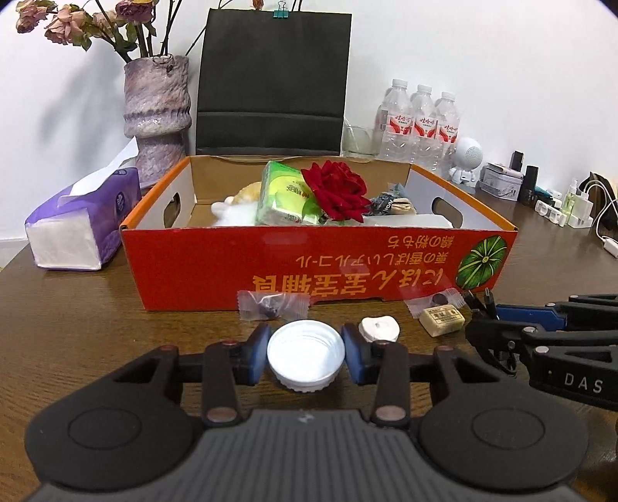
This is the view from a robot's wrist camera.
Comparing the spot at pixel (525, 88) and the spot at pixel (168, 141), the smaller distance from the camera belongs to the spot at pixel (168, 141).
Between the spot at pixel (99, 82) and the spot at pixel (390, 314), the distance is 725 mm.
Taking depth into account, the spot at pixel (414, 343) and the spot at pixel (525, 88) are 857 mm apart.
The scene depth at the spot at pixel (99, 82) is 427 mm.
The depth of the spot at pixel (434, 190) is 359 mm.
In this image, the depth of the spot at pixel (414, 343) is roughly 195 mm.
Of the spot at pixel (390, 314) and the spot at pixel (362, 87), the one nearer the lens is the spot at pixel (390, 314).
